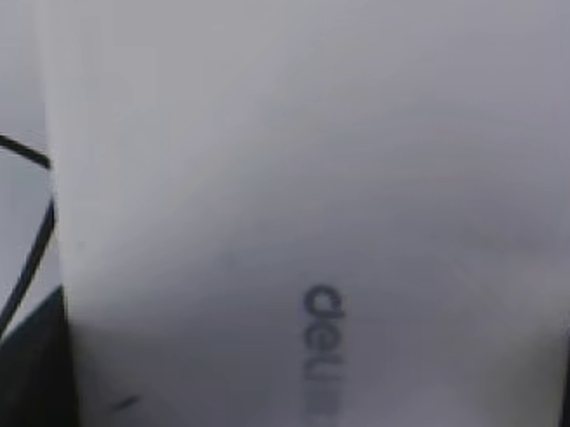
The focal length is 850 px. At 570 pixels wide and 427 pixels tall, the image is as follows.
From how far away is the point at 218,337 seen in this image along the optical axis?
10.3 centimetres

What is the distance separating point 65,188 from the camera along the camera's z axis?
98mm

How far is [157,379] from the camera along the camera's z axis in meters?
0.105

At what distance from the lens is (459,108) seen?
0.299 ft

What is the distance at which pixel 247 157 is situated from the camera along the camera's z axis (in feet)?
0.309

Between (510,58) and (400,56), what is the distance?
0.038ft

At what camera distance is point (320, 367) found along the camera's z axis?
0.343 ft

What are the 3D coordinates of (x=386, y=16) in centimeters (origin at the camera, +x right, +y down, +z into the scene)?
(1.1, -2.1, 8.8)

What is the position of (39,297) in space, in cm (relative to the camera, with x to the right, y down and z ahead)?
(-5.3, 1.8, 18.8)

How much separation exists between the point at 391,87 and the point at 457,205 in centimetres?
1.6

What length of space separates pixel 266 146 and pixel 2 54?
0.094 m

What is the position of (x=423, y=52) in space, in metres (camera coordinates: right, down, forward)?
(0.015, -0.017, 0.089)

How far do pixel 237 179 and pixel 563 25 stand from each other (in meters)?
0.039

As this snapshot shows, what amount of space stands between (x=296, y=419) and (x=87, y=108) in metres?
0.046

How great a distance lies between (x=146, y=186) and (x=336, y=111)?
0.075 feet

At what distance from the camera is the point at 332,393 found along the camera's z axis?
0.348 feet

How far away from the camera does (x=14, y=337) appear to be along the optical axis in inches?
4.00

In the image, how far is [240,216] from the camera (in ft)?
0.317
